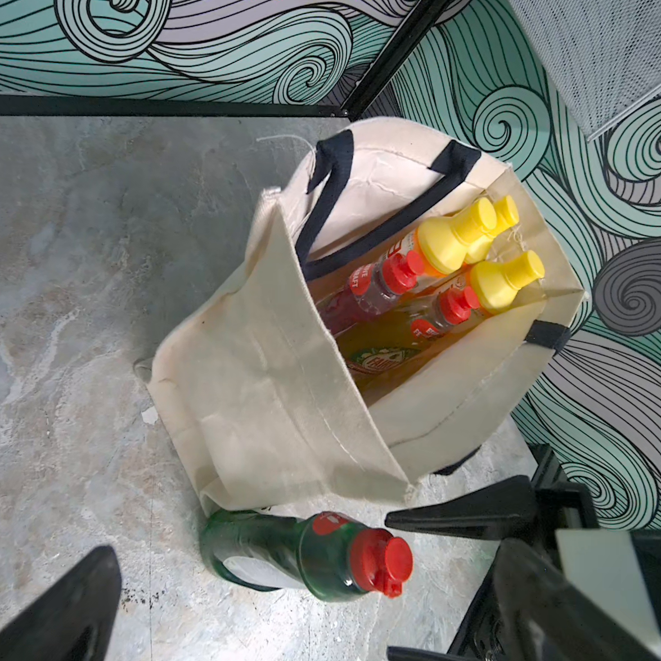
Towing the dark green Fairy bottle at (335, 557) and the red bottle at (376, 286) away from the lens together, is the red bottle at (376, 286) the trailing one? no
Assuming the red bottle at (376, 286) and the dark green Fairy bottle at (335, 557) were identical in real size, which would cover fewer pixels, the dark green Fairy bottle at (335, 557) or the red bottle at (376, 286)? the red bottle
